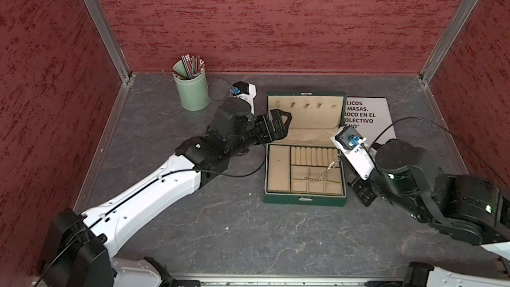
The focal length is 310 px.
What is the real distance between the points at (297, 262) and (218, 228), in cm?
22.7
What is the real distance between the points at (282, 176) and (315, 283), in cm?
27.8
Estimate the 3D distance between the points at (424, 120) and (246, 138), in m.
0.75
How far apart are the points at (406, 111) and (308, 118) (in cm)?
43.6
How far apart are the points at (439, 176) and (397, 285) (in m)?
0.48
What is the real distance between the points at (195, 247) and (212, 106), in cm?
47.8
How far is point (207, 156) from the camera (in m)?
0.56
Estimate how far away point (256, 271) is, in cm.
79.6
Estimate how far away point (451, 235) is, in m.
0.42
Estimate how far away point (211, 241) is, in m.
0.85
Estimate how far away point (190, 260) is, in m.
0.81
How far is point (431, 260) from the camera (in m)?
0.82
